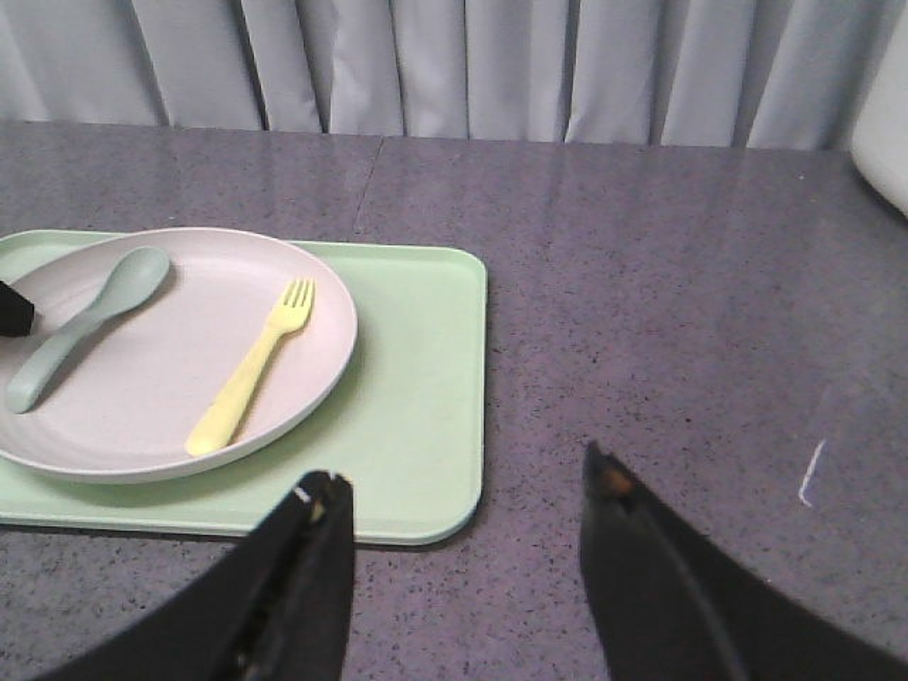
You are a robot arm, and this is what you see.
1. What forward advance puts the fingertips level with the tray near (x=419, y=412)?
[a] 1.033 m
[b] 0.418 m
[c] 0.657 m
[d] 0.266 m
d
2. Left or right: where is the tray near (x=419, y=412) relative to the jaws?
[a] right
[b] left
b
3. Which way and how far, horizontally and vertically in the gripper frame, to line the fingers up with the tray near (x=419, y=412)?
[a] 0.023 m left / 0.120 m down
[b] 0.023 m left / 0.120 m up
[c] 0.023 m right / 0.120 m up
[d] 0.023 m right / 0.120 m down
a
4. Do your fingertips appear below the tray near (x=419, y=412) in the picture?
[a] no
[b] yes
b
